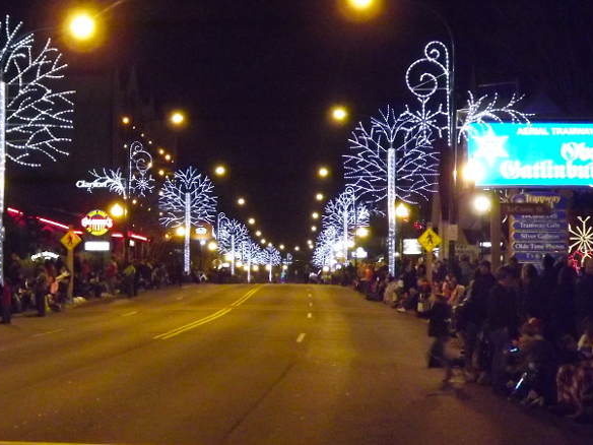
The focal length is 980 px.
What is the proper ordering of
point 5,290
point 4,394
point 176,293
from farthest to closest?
point 176,293 > point 5,290 > point 4,394

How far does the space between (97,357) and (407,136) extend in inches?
875

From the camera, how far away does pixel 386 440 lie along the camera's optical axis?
10081 millimetres

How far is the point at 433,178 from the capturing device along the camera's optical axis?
6029 cm

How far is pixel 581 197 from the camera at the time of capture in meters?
39.4

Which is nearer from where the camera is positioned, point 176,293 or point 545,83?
point 545,83

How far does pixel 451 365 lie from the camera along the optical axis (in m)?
15.4

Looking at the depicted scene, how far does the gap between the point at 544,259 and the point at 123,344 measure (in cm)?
869

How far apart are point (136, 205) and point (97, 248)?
17689mm

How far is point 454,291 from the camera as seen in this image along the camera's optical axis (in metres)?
24.8

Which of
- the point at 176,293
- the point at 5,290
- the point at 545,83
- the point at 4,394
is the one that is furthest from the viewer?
the point at 176,293

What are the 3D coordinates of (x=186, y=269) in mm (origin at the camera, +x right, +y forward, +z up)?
(-7756, 69055, -3324)

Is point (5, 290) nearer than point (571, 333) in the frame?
No

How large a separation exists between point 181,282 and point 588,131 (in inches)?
1409

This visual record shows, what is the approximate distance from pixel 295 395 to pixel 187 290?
39104 mm

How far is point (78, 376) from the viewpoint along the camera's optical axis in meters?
14.7

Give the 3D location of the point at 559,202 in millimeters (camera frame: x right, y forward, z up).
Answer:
(7916, 29684, 595)

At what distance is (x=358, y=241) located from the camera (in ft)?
246

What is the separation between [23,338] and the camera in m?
21.6

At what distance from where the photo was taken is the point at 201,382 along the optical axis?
1428cm

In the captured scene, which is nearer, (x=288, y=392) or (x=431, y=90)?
(x=288, y=392)

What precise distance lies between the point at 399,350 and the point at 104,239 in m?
29.9

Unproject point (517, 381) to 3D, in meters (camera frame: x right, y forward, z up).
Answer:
(3.05, 13.63, -2.19)
